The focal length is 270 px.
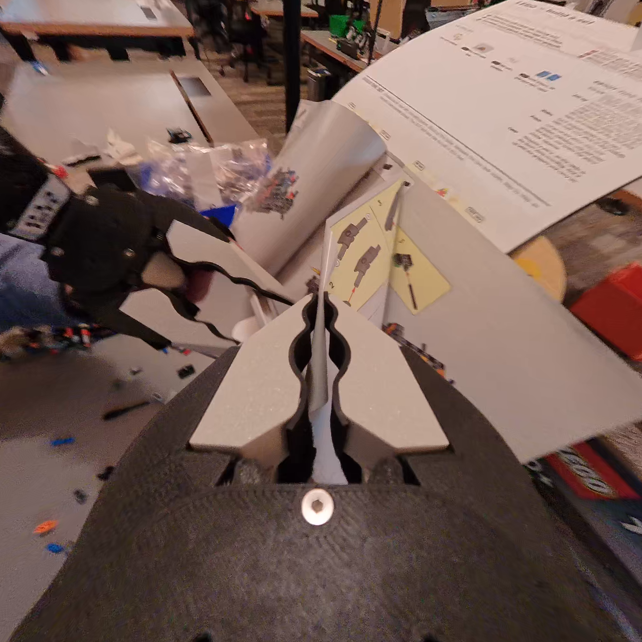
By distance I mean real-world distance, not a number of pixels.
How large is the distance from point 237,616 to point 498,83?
365mm

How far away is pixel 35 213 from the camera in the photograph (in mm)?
151

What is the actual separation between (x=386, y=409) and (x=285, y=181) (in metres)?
0.285

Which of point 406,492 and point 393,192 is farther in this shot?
point 393,192

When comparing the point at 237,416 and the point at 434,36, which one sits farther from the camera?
the point at 434,36

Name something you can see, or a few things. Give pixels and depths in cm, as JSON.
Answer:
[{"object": "manual page", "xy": [486, 330], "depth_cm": 17.8}]

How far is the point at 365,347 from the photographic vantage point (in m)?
0.095

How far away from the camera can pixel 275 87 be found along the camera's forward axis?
3442mm

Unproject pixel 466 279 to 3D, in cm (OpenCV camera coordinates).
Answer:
(10.2, -2.9, 18.9)

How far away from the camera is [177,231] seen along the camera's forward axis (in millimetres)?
189

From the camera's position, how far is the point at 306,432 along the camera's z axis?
0.262 m

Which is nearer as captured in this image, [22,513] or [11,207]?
[11,207]

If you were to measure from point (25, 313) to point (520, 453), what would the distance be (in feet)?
1.354

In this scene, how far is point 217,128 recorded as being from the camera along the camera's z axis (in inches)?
37.63

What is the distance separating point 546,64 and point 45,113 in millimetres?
1400

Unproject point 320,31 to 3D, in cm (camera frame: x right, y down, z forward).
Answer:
(-0.2, -266.4, 247.9)

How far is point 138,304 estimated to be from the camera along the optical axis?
0.182 meters

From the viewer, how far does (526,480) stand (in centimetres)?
5.7
